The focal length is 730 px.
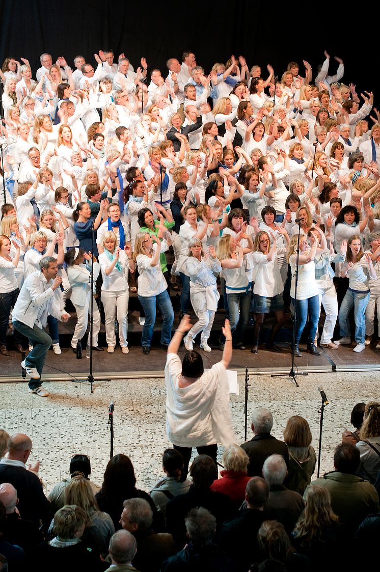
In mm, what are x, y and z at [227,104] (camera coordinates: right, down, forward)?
(562, -2729, 10945)

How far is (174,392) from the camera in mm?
5465

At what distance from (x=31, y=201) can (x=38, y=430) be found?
3.91 meters

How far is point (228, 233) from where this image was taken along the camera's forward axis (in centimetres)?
893

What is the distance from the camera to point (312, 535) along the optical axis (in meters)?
4.16

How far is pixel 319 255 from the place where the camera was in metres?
8.93

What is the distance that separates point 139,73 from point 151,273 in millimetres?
5341

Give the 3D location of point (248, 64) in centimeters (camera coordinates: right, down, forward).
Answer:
(119, -445, 1470)

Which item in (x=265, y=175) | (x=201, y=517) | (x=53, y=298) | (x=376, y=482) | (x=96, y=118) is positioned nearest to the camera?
(x=201, y=517)

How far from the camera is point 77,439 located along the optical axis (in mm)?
6867

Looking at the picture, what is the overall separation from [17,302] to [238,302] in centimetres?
277

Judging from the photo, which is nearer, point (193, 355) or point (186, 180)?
point (193, 355)

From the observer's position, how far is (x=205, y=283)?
28.5 ft

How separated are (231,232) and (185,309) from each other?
115 cm

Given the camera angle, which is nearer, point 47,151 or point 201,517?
point 201,517

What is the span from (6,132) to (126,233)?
95.0 inches

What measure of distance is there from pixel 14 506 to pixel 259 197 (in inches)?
241

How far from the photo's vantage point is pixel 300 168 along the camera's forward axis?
34.4ft

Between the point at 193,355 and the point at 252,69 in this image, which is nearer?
the point at 193,355

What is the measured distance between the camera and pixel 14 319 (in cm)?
756

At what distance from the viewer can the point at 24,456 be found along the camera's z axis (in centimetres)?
505

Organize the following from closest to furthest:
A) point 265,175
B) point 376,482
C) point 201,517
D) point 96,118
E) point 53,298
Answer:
point 201,517
point 376,482
point 53,298
point 265,175
point 96,118

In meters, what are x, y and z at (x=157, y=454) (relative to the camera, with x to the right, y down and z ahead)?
(-0.30, 1.54, 6.68)
